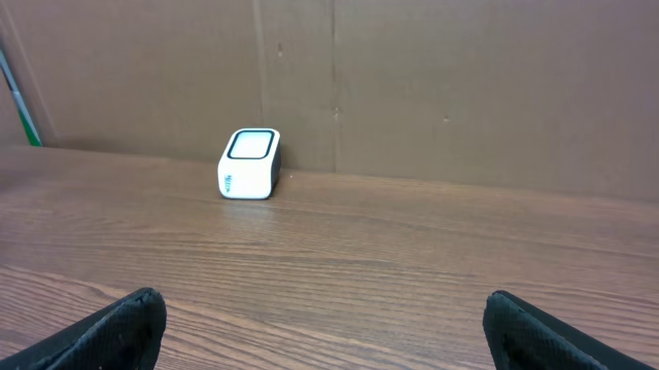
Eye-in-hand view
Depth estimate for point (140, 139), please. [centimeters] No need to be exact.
78 cm

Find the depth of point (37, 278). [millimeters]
389 mm

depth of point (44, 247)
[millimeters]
446 mm

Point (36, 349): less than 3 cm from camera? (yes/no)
no

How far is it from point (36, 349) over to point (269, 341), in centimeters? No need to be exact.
27 cm

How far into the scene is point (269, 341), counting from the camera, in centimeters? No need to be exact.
30 cm

